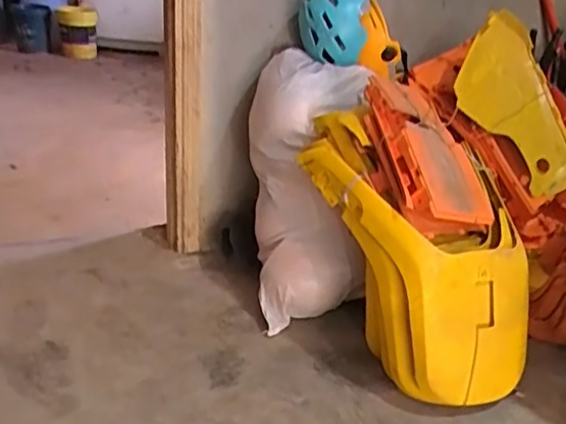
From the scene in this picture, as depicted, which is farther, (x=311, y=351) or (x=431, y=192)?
(x=311, y=351)

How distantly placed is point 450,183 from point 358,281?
17.92 inches

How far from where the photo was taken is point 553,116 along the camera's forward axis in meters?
1.780

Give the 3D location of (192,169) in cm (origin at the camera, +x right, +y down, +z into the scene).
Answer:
(-35.3, -16.5, 238.3)

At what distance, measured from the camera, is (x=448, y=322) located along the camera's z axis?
1347 mm

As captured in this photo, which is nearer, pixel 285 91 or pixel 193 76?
pixel 285 91

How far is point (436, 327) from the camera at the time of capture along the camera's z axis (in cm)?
134.3

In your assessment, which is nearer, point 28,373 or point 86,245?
point 28,373

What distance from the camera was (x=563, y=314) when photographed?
61.40 inches

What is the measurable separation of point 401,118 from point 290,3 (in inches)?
43.68

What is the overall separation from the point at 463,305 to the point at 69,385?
91.2 centimetres

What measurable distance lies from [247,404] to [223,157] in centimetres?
115.4

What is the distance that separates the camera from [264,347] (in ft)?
5.247

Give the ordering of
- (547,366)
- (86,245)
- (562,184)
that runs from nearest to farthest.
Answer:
1. (547,366)
2. (562,184)
3. (86,245)

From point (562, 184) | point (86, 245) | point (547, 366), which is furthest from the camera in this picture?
point (86, 245)

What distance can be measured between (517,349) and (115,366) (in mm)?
964

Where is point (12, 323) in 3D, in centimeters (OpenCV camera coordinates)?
(-75.3, 31.2, 172.1)

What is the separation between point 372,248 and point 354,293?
36.9 cm

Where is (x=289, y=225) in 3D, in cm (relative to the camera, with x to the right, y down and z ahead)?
(1.8, 3.9, 171.3)

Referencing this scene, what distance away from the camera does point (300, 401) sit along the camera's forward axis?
140.0cm

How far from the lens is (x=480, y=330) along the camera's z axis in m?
1.355

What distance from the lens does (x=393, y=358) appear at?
1.415 meters

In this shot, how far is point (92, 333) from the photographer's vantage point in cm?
165.0
